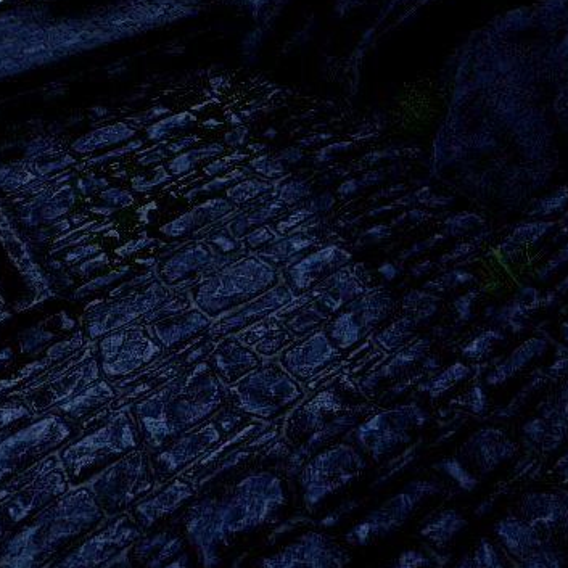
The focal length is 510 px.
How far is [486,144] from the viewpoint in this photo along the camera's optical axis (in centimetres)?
648

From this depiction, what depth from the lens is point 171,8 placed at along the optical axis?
31.8ft

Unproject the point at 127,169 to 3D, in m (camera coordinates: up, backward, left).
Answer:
(1.50, -7.47, 2.10)

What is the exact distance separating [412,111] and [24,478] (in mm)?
6401

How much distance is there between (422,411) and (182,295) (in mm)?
2951

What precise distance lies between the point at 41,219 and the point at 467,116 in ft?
18.4

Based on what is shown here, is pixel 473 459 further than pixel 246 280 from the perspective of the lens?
No

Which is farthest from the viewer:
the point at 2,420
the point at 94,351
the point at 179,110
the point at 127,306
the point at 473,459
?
the point at 179,110

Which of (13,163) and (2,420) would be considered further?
(13,163)

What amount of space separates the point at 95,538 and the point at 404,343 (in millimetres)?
3344

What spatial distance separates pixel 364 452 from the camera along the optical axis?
411cm

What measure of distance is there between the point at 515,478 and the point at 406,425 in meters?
0.97

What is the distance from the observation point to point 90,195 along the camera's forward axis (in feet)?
23.5

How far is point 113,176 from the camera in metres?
7.39

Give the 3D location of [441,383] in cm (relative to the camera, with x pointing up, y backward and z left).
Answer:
(-94, -459, -147)

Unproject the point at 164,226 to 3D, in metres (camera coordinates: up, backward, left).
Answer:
(0.67, -6.66, 1.45)

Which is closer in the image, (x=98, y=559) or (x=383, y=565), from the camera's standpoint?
(x=383, y=565)

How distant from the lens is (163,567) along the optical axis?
385cm

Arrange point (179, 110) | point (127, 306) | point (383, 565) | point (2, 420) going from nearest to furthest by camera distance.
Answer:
point (383, 565), point (2, 420), point (127, 306), point (179, 110)

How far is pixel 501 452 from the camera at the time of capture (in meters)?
3.97

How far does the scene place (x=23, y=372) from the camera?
212 inches

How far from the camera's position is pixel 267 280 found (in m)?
5.94

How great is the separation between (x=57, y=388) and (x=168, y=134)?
4243 mm
